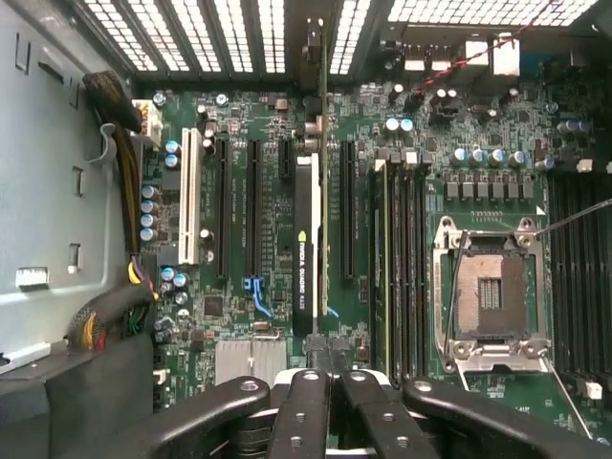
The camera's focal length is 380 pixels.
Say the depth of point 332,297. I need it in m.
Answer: Estimated at 0.246 m.
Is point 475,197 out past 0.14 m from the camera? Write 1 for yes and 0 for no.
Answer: 1
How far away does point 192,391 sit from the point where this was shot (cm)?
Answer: Roughly 23.8 cm.
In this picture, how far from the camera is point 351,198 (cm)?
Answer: Maybe 24.8 cm.
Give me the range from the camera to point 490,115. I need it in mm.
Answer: About 250 mm from the camera.
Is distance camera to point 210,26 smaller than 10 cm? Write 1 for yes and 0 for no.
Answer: 0
